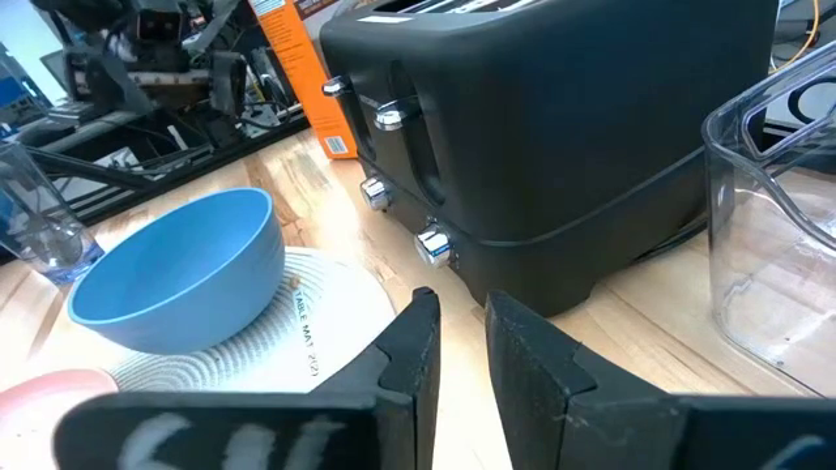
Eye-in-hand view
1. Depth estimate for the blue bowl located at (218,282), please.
Approx. 0.267m.
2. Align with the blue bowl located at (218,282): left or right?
Left.
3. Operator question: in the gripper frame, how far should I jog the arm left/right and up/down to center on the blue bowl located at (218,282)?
Left: 0.138m, then down: 0.065m.
